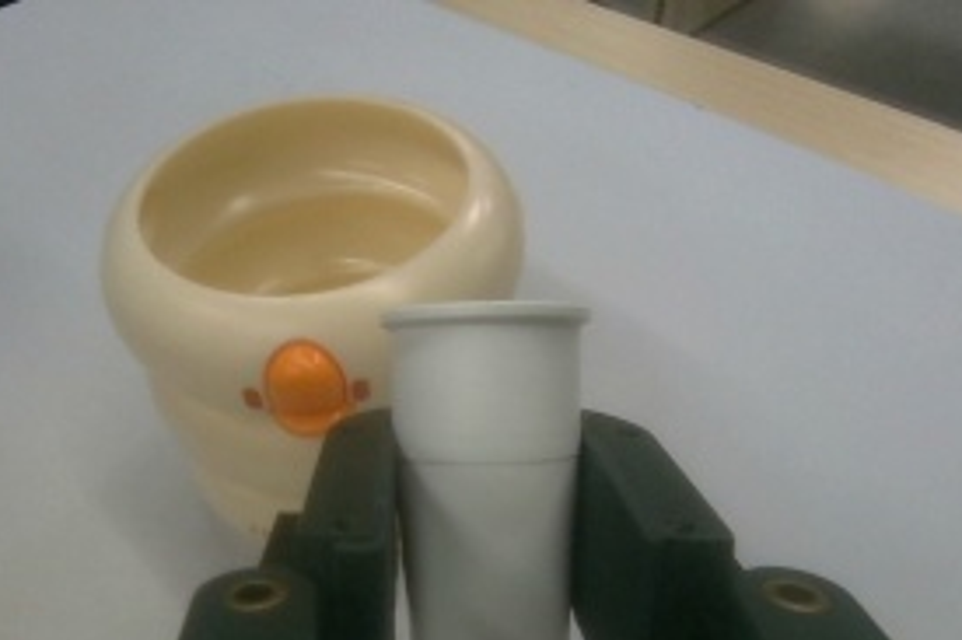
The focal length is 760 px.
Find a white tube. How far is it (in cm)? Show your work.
Position in the image: (487, 526)
Edges: (411, 570), (568, 570)
Size in pixels = 568 - 411 = 157 px
Actual size ≈ 1.8 cm
Distance from the camera = focal length · actual size / size in pixels = 760 · 1.8 / 157 = 8.7 cm
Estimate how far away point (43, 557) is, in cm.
23.7
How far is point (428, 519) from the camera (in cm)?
8.7
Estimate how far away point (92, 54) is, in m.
0.444
